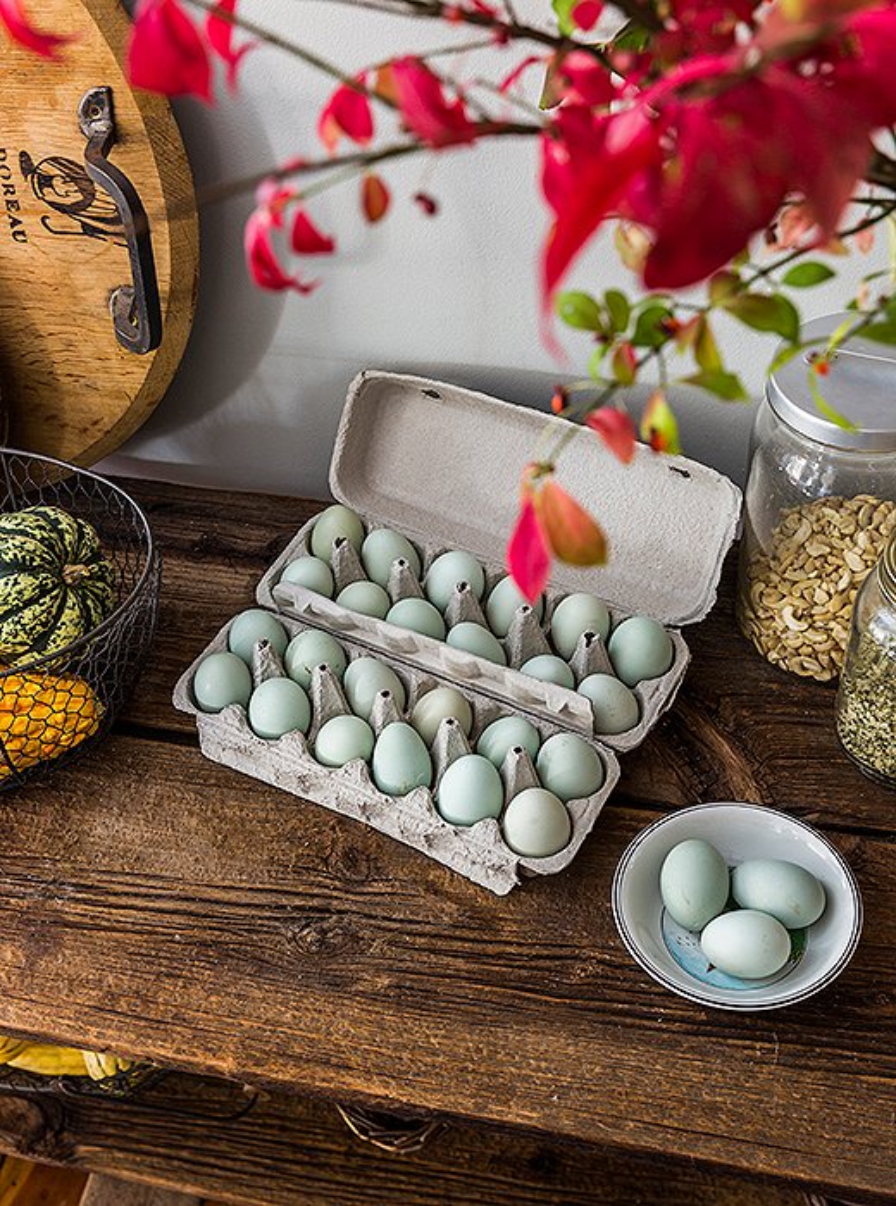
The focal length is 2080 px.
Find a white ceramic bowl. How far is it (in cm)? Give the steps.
Pixel: (734, 848)
Opposite edges: (614, 886), (860, 927)
Size in pixels = sqrt((860 - 614)**2 + (927 - 886)**2) = 249 px
Physical size ~ 15.2 cm
Distance from the camera = focal length * physical size / size in pixels = 2080 * 15.2 / 249 = 127.0 cm
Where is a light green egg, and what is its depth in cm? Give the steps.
Pixel: (693, 882)
Opposite edges: (695, 838), (695, 931)
Size in pixels = 931 - 838 = 93 px
Physical size ~ 5.6 cm
Distance from the camera = focal length * physical size / size in pixels = 2080 * 5.6 / 93 = 125.2 cm
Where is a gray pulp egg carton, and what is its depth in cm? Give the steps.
Pixel: (474, 510)
Opposite edges: (329, 476), (712, 596)
Size in pixels = sqrt((712 - 329)**2 + (596 - 476)**2) = 401 px
Physical size ~ 28.0 cm
Distance from the camera = focal length * physical size / size in pixels = 2080 * 28.0 / 401 = 145.2 cm
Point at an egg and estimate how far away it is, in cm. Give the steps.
Pixel: (779, 891)
Opposite edges: (731, 872), (822, 908)
Size in pixels = sqrt((822 - 731)**2 + (908 - 872)**2) = 98 px
Physical size ~ 5.9 cm
Distance from the camera = focal length * physical size / size in pixels = 2080 * 5.9 / 98 = 125.2 cm
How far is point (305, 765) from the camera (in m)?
1.32
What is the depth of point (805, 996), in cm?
121.1
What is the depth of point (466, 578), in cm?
141.6
